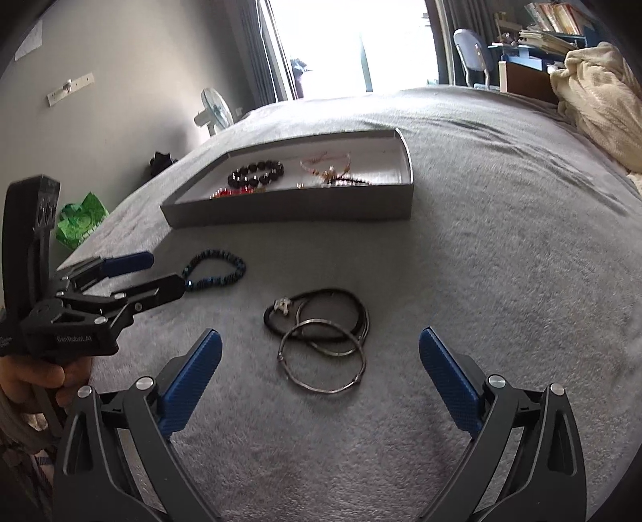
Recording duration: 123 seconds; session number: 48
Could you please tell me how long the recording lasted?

The recording lasted 123 seconds.

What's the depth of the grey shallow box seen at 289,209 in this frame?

22.3 cm

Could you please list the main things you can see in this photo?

Bracelets, shallow box, grey blanket, gripper, fan, chair, books.

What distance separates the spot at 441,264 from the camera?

15.9 cm

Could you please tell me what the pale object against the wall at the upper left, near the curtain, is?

It is a small electric fan.

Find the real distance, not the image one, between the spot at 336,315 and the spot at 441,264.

8.2 cm

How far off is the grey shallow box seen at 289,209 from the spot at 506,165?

30.2 cm

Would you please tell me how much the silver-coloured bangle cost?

I'm sorry, but I can't tell its price from the photo.

